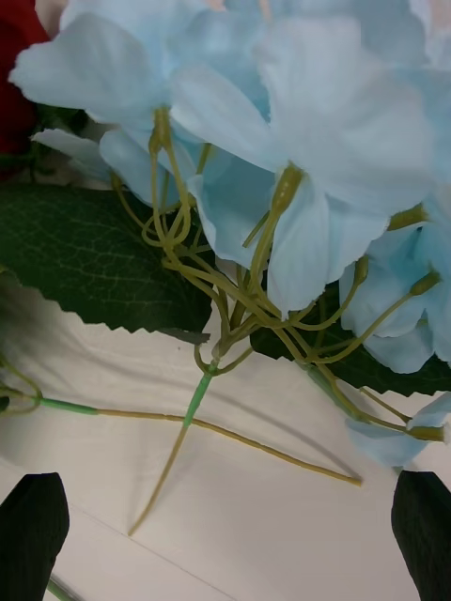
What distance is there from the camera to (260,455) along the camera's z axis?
0.198 metres

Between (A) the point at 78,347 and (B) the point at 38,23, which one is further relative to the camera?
(A) the point at 78,347

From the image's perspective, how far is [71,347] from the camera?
20.5 centimetres

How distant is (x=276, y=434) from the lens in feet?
0.629

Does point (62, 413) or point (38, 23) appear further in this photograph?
point (62, 413)

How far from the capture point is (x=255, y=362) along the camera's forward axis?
18.2 cm

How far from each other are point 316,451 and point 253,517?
6.1cm

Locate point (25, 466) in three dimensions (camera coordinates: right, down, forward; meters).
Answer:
(-0.129, 0.109, 0.242)

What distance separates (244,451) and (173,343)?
0.071 metres

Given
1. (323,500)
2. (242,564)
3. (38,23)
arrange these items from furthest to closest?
(242,564), (323,500), (38,23)

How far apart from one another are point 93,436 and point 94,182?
0.480 feet

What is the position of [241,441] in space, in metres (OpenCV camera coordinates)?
(0.011, 0.075, 0.198)

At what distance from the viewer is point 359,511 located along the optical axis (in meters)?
0.194

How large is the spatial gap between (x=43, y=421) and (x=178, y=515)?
0.101m

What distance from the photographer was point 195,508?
0.220 meters

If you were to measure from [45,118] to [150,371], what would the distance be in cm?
13.2

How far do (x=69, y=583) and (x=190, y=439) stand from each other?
17.3cm

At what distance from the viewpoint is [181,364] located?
0.631 feet

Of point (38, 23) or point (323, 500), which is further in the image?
point (323, 500)

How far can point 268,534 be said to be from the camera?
213mm

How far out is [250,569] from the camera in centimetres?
22.4

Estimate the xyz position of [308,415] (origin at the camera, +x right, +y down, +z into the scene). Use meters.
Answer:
(0.044, 0.057, 0.184)

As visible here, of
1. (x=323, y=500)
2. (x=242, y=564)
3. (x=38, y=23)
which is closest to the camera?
(x=38, y=23)
